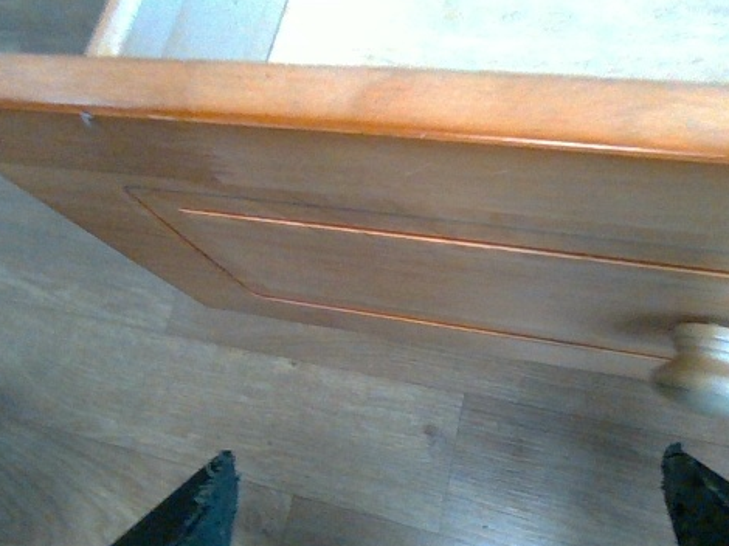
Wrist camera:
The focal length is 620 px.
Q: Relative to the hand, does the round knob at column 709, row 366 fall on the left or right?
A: right
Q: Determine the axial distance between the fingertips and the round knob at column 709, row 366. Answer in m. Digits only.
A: 0.044
